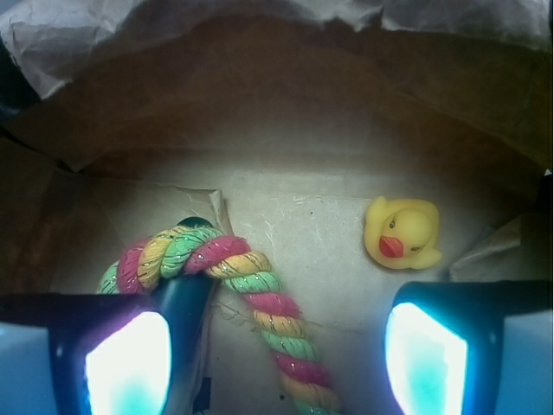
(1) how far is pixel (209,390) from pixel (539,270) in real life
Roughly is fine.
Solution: ~16 centimetres
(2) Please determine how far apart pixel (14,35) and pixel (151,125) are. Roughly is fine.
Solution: ~8 centimetres
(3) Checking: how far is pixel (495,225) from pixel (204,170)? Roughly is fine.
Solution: ~14 centimetres
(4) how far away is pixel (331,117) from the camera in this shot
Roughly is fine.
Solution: ~13 centimetres
